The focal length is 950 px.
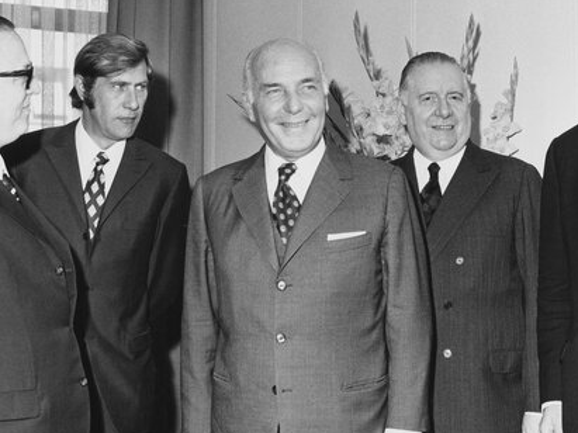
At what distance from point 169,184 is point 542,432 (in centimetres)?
141

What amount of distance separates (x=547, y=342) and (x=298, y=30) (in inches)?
108

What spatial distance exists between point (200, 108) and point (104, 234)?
2.60 meters

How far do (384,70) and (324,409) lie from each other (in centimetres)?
208

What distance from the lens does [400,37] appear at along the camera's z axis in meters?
3.82

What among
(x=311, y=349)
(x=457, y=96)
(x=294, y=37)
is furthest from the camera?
(x=294, y=37)

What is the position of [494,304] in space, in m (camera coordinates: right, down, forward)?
(0.53, 0.23, 2.43)

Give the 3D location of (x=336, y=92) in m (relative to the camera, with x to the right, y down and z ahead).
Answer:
(0.21, -0.55, 4.19)

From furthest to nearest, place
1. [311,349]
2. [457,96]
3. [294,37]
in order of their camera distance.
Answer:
[294,37] > [457,96] > [311,349]

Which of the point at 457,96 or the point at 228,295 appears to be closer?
the point at 228,295

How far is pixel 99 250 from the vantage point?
282 cm

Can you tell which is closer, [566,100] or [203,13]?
[566,100]

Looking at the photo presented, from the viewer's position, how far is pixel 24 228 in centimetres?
198

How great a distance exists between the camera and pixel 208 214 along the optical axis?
2316 mm

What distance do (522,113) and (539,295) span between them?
40.6 inches

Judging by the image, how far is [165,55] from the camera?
5262 millimetres

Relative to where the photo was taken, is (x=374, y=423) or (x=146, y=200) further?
(x=146, y=200)

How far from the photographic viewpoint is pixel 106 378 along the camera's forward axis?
2.79m

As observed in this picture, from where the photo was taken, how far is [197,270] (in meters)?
2.32

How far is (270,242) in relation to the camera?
2179 mm

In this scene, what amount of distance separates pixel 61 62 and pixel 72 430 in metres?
3.36

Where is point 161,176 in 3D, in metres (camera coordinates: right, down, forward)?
(-0.41, -0.13, 3.05)

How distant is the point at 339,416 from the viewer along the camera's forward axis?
210 cm
